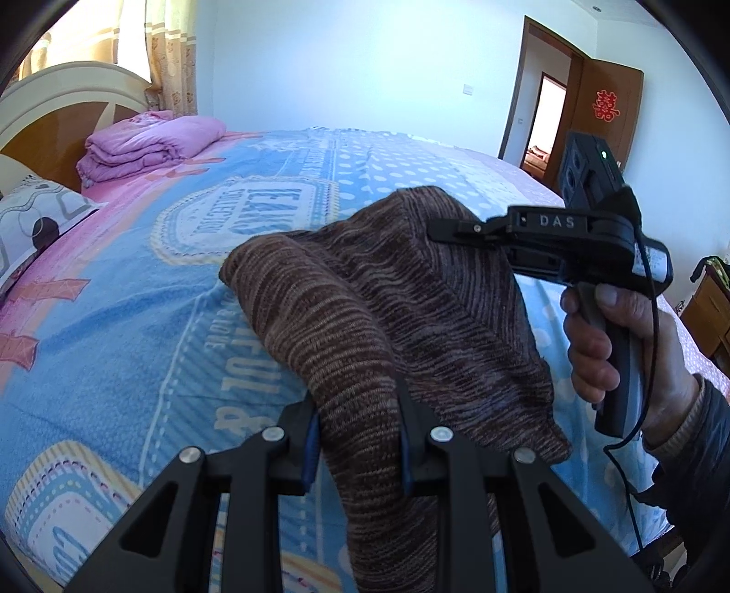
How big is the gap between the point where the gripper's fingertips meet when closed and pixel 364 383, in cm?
3.6

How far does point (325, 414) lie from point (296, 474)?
0.031 metres

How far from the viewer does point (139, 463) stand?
127 mm

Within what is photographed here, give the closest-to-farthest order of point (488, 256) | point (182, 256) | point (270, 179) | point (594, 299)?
point (594, 299) → point (488, 256) → point (182, 256) → point (270, 179)

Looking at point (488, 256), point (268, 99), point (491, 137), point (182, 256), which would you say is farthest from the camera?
point (491, 137)

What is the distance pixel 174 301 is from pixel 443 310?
0.253 meters

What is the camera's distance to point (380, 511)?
81 mm

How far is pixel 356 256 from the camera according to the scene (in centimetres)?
20.1

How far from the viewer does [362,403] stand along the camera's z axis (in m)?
0.092

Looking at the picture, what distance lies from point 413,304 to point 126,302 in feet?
0.963

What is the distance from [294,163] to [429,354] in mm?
624

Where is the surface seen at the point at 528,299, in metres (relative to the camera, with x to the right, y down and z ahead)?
(0.223, -0.014, 0.313)

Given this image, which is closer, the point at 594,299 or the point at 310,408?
the point at 310,408

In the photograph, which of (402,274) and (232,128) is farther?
(232,128)

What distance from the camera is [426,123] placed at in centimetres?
184.0

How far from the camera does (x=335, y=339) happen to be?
0.107 metres

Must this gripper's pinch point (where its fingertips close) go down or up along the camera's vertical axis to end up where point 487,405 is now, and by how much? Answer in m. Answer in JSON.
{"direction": "down", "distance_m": 0.024}

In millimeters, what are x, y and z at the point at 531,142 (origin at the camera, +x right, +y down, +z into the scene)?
(3015, -2908, 3449)

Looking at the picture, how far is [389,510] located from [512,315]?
15.3cm

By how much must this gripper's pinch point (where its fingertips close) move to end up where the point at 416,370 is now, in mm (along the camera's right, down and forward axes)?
(36, 1, 29)

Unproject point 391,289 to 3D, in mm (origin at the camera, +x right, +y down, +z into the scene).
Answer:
(22, -14, 181)

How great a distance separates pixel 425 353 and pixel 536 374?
87mm

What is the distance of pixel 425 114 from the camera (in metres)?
1.789

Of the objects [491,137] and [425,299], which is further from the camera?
[491,137]

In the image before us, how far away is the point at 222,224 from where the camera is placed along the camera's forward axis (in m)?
0.375

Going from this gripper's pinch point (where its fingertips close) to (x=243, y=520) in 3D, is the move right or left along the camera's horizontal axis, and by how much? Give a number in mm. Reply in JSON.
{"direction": "left", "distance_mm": 24}

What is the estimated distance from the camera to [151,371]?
18.2 centimetres
